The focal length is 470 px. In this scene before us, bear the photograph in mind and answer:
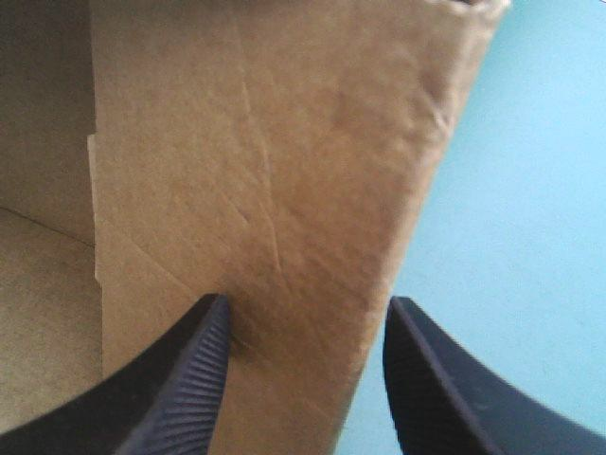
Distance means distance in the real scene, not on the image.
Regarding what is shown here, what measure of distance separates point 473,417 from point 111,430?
0.05 metres

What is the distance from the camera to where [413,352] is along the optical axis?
96mm

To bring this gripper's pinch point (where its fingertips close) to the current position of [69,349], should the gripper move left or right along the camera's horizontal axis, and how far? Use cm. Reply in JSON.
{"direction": "left", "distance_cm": 11.2}

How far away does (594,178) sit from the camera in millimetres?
312

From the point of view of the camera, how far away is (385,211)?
0.312 feet

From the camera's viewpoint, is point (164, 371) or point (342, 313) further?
point (342, 313)

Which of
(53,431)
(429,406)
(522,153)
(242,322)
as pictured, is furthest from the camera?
(522,153)

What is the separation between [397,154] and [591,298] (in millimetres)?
234

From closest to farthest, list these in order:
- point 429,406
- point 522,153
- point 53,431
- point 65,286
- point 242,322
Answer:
point 53,431
point 429,406
point 242,322
point 65,286
point 522,153

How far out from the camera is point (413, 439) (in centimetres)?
9.7

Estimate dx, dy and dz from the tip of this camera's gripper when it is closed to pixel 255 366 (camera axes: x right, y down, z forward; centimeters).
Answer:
(-1.4, 1.3, 0.9)

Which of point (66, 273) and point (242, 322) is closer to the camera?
point (242, 322)

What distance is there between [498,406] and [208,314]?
0.06 metres

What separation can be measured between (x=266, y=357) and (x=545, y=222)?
23.1 centimetres

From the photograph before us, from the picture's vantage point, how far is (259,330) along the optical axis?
0.411ft

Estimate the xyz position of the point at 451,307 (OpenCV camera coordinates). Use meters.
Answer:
(0.081, 0.056, 0.256)

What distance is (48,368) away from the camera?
220 millimetres

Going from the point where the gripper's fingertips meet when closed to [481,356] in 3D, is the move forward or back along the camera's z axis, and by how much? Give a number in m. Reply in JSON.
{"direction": "forward", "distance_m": 0.120}

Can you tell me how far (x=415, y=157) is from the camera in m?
0.09

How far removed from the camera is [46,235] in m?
0.26

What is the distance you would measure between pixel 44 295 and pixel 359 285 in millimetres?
200

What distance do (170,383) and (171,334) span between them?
0.059 ft

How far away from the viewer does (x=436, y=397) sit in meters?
0.08

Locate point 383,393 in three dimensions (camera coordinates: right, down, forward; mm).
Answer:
(39, 91, 229)

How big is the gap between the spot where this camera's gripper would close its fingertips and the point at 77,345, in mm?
155

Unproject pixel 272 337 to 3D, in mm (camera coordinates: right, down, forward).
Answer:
(-8, 35, 123)
